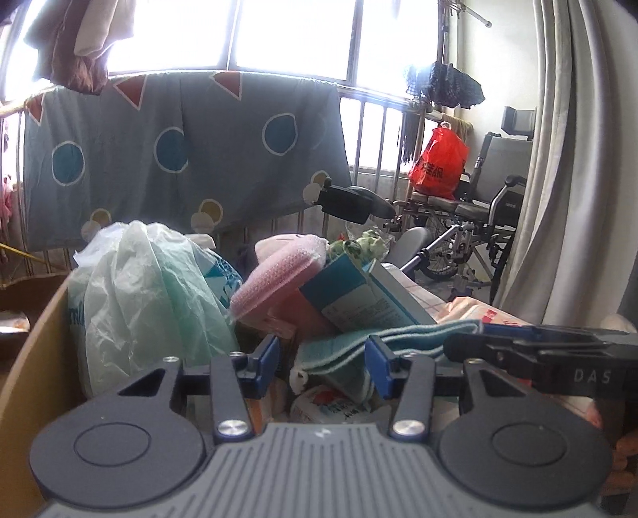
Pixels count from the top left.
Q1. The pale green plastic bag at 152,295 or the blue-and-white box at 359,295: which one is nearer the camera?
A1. The closer one is the pale green plastic bag.

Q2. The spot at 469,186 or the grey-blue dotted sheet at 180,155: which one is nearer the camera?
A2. The closer one is the grey-blue dotted sheet at 180,155.

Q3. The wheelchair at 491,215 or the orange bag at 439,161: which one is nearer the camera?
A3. The closer one is the wheelchair.

